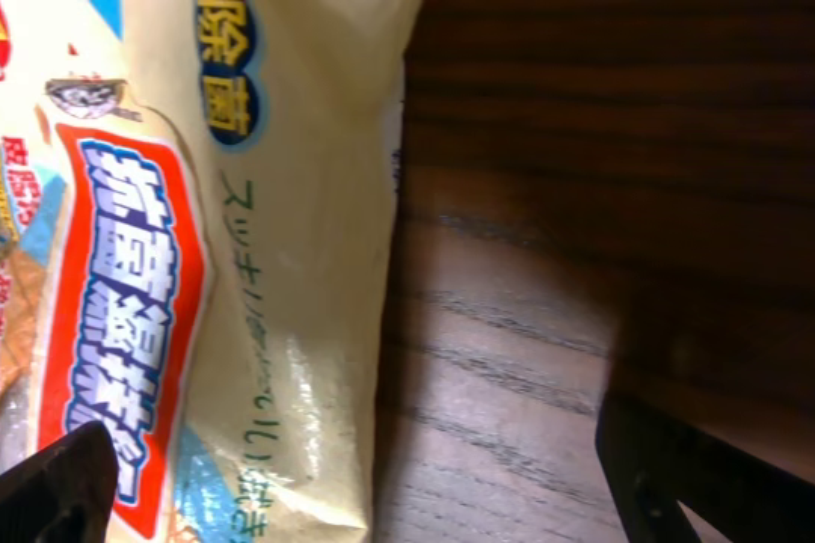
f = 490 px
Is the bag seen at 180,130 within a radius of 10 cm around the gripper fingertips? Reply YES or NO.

YES

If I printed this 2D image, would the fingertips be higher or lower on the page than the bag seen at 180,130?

lower

